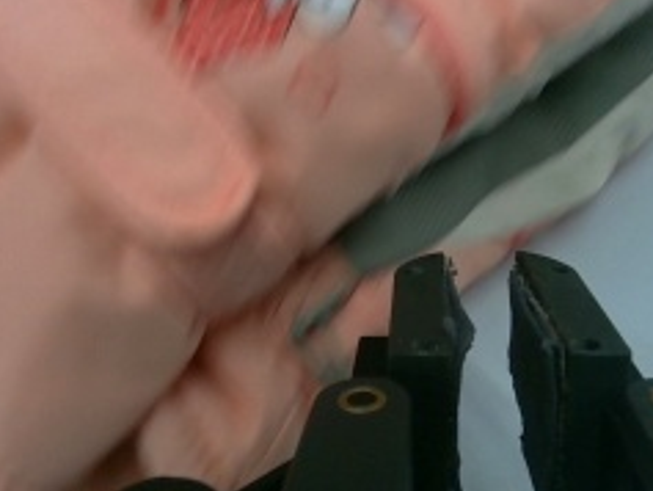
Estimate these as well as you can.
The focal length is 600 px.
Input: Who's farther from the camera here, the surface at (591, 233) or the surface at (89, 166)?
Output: surface at (591, 233)
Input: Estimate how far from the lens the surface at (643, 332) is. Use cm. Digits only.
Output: 13.8
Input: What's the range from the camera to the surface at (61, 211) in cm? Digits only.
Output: 10.7
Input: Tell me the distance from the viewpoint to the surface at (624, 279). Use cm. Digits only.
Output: 14.6
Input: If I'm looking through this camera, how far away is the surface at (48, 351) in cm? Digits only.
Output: 10.4
